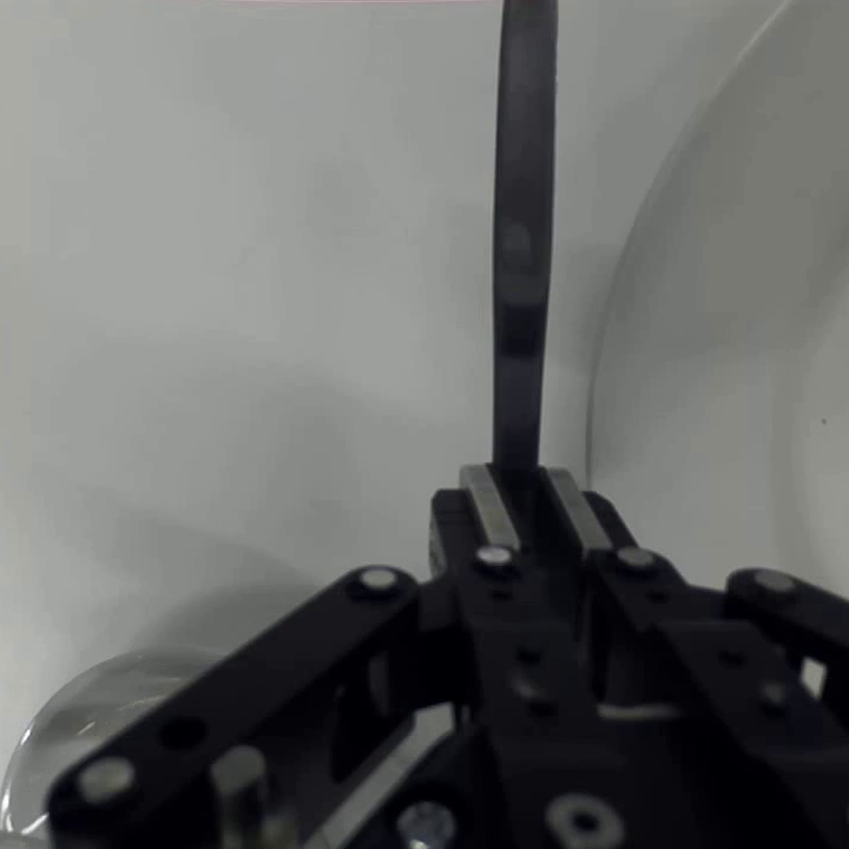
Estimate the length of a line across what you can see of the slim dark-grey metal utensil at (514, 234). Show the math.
Actual span ≈ 1.1 cm
Edge pixels: (493, 234), (552, 236)
Span in the image = √((552 - 493)² + (236 - 234)²) = 59 px
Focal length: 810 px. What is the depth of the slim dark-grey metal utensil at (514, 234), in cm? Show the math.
Distance = focal length × actual span / span in the image = 810 × 1.1 / 59 = 15.1 cm
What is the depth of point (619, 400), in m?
0.18
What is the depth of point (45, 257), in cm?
23.9
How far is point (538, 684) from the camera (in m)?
0.09
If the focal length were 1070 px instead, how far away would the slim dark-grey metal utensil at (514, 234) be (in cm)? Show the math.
Distance = focal length × actual span / span in the image = 1070 × 1.1 / 59 = 19.9 cm
